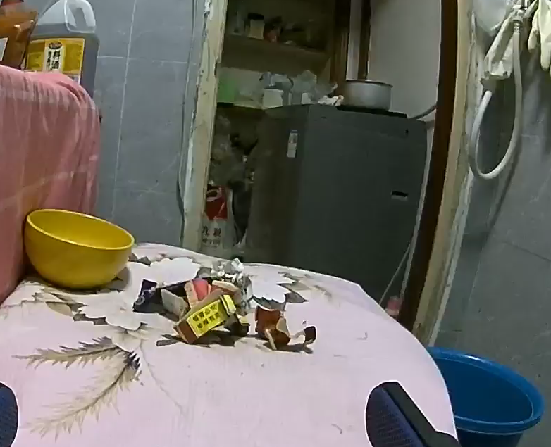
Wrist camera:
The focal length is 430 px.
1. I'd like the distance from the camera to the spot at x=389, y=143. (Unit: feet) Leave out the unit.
4.9
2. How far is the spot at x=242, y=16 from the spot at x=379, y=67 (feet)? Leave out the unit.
2.5
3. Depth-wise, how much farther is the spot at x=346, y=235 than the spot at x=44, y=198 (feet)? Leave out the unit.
3.2
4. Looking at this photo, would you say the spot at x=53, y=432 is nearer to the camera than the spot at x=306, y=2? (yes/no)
Yes.
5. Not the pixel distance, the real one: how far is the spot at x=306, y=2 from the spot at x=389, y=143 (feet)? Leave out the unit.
3.9
